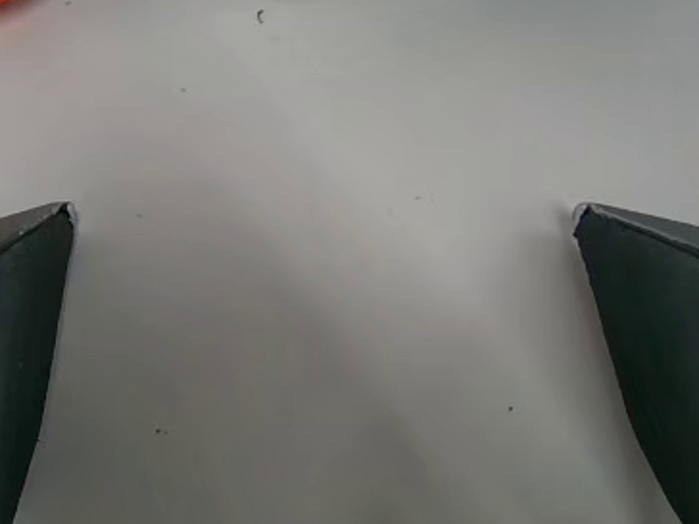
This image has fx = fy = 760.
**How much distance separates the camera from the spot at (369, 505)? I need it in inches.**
3.6 inches.

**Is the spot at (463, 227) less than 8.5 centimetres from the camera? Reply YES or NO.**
NO

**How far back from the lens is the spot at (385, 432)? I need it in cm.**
About 9.6 centimetres.

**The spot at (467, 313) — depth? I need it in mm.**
Depth: 103 millimetres.

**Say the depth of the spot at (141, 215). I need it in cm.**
10.6 centimetres, roughly.

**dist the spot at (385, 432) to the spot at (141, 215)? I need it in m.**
Somewhere around 0.045 metres.

